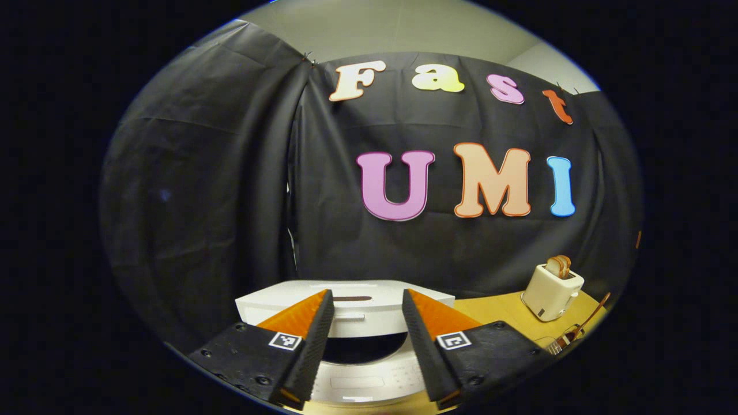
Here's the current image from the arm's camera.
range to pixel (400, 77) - 64.0cm
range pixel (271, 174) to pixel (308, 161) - 17.3cm
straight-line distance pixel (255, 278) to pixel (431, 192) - 74.7cm
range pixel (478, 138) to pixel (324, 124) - 65.8cm
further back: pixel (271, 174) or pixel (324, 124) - pixel (324, 124)
